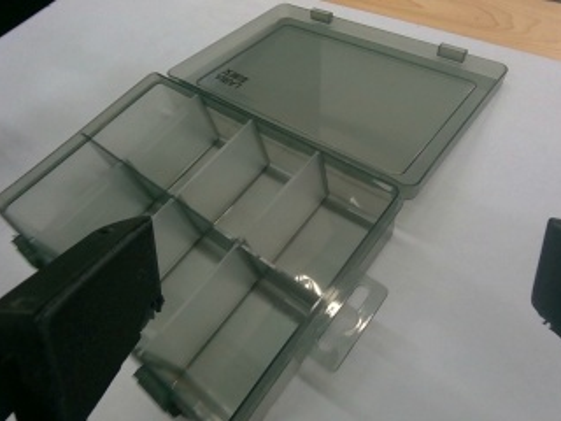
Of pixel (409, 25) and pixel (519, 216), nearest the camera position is pixel (519, 216).
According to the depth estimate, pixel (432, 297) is nineteen centimetres from the camera.
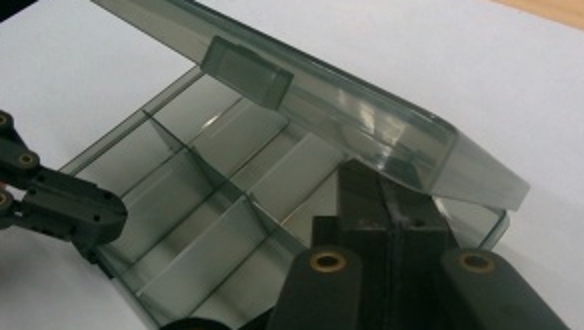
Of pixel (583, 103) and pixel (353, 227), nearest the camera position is pixel (353, 227).
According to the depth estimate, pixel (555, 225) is twenty centimetres from the camera.
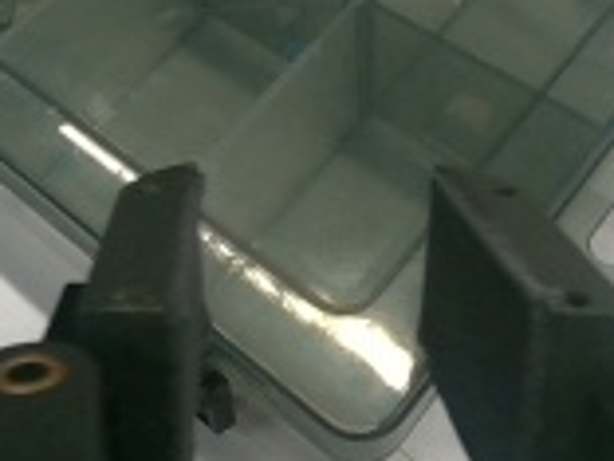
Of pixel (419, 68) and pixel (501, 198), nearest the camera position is pixel (501, 198).
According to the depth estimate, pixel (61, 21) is seventeen centimetres from the camera.
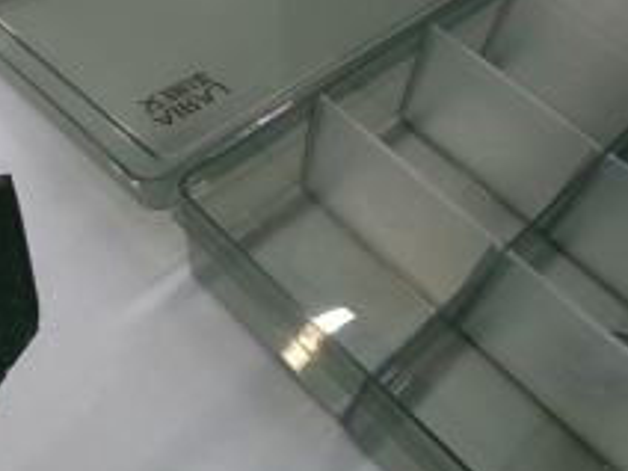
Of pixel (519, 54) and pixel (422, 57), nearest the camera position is pixel (422, 57).
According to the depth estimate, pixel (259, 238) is twenty centimetres from the camera.
